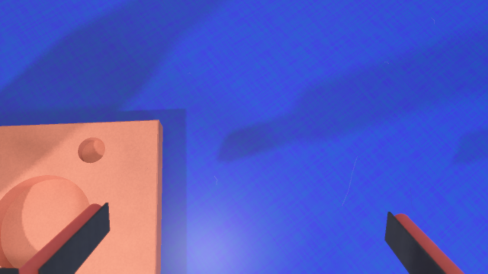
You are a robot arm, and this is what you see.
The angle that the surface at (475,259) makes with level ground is 0 degrees.
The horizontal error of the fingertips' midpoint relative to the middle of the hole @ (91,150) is 8 cm.
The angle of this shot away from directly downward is 18 degrees.
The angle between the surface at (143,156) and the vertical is 90 degrees.
